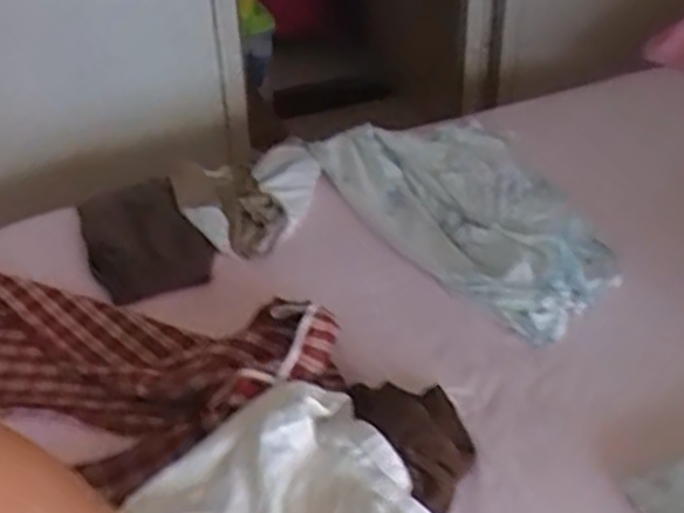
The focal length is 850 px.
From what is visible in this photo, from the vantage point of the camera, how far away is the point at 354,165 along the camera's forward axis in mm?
1516

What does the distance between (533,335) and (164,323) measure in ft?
1.688

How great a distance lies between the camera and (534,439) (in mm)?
1031

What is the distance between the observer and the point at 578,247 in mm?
1322

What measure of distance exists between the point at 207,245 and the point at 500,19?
1099 millimetres

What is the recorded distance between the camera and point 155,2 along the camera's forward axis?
1650 mm

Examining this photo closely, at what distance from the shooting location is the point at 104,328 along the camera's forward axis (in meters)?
1.211

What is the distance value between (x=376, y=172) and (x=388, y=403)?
57.6 centimetres

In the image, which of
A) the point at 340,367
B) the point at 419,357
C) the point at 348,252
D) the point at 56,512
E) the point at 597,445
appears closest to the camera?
the point at 56,512

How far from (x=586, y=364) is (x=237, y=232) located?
1.882ft

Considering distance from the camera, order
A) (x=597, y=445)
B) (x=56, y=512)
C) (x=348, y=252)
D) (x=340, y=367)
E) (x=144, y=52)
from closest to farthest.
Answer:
1. (x=56, y=512)
2. (x=597, y=445)
3. (x=340, y=367)
4. (x=348, y=252)
5. (x=144, y=52)

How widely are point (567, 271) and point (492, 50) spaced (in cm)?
106.3

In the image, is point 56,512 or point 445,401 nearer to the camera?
point 56,512

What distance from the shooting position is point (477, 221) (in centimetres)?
132.5

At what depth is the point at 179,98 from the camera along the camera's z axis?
1.770m

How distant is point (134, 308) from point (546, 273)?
1.975ft

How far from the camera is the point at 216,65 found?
1.807 m

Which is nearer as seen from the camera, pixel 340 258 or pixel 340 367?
pixel 340 367

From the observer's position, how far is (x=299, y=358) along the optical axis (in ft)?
3.376

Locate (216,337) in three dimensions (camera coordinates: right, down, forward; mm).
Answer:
(-169, 109, 1142)

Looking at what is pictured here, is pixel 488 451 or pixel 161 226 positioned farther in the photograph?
pixel 161 226

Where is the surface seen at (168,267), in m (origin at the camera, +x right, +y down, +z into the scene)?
(-0.268, 0.017, 1.311)

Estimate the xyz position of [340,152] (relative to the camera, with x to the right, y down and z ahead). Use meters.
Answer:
(-0.003, -0.187, 1.528)
